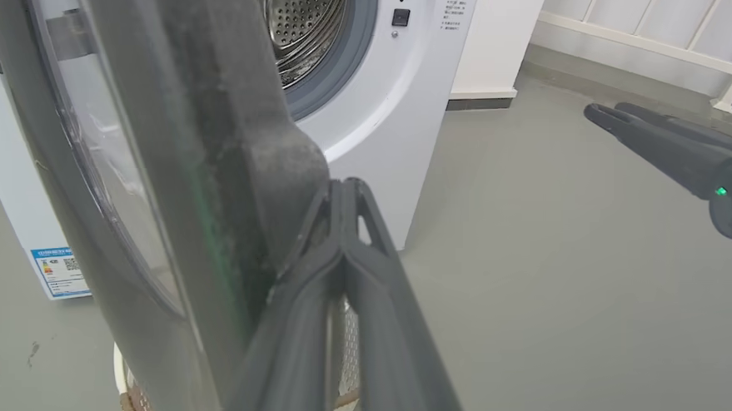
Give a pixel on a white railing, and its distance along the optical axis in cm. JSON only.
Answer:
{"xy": [665, 42], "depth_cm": 152.2}

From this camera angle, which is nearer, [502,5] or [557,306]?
[557,306]

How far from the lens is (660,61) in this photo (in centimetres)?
158.5

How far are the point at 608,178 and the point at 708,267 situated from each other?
0.322 meters

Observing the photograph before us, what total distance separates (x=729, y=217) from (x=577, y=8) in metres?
1.834

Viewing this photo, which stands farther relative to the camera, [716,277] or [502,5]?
[502,5]

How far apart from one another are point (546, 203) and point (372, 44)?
70.7 centimetres

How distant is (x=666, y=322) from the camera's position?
804mm

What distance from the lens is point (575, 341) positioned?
2.455 feet

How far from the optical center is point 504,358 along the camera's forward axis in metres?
0.708

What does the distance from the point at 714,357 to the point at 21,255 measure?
1.276 m

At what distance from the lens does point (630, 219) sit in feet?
3.377

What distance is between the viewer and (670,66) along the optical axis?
1.574 m

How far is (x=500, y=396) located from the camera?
661mm

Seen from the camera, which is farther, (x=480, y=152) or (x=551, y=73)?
(x=551, y=73)

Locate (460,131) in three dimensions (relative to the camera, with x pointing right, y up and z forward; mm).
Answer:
(285, 224, 1237)

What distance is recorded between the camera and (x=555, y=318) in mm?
780

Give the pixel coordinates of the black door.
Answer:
(181, 42)

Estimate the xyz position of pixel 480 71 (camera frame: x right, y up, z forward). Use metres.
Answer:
(0.374, 0.438, 1.305)
